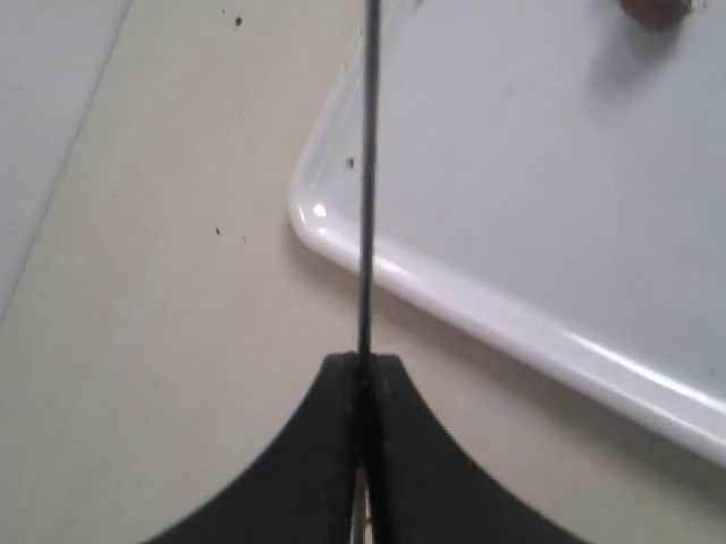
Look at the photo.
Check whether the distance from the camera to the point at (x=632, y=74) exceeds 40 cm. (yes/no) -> No
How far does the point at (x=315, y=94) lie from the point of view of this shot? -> 0.276 m
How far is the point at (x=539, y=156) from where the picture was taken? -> 0.211 m
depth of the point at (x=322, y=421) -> 0.087 m
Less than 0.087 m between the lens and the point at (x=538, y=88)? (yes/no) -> No
